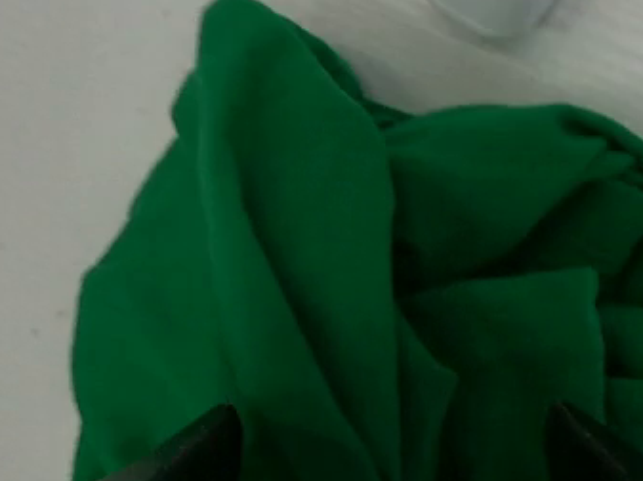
[request] What's the approach distance from the fingertips to the green cloth at 382,279? (in centimeters) Roughly is fine.
[reply] About 2 cm along the axis.
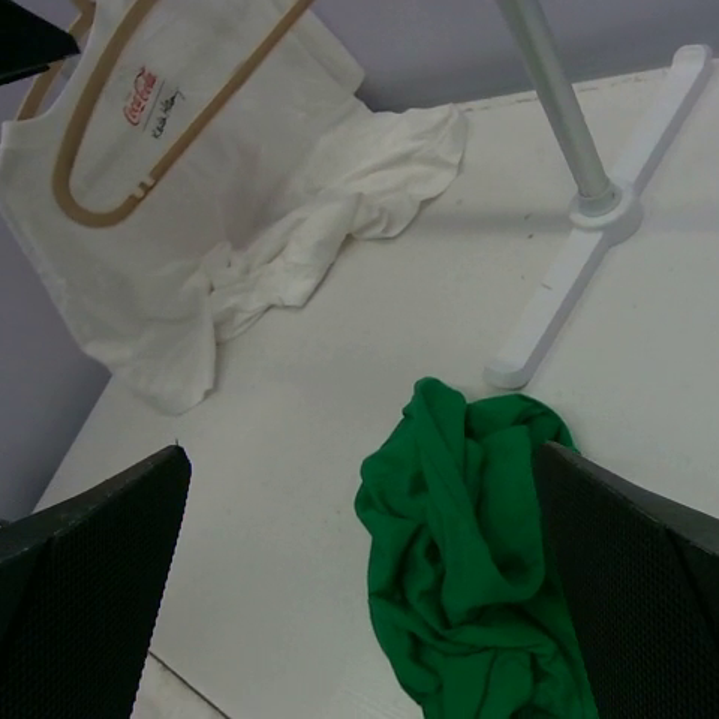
[request] What's the approach distance from the fingertips to the green cloth at 468,607? (in centimeters) Roughly is fine.
[reply] About 3 cm along the axis.
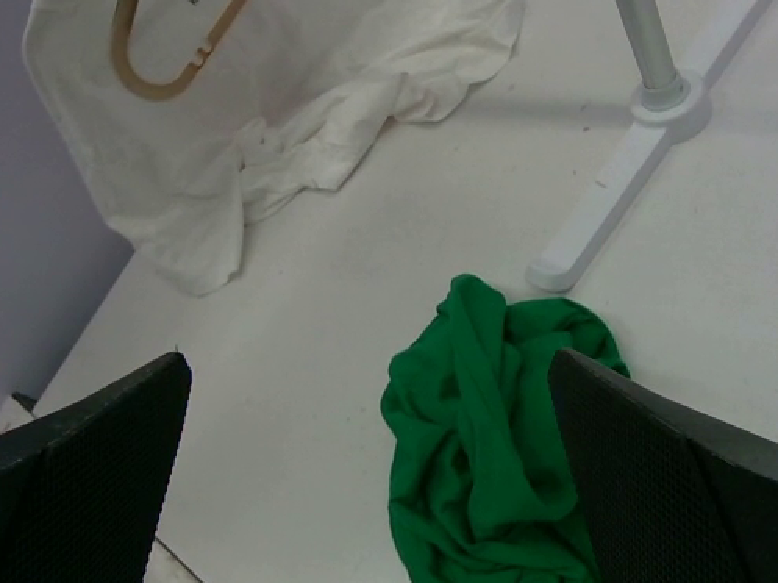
[request] What's the approach distance from the fingertips to the green cloth at 491,536? (in centimeters) Roughly is fine.
[reply] About 3 cm along the axis.
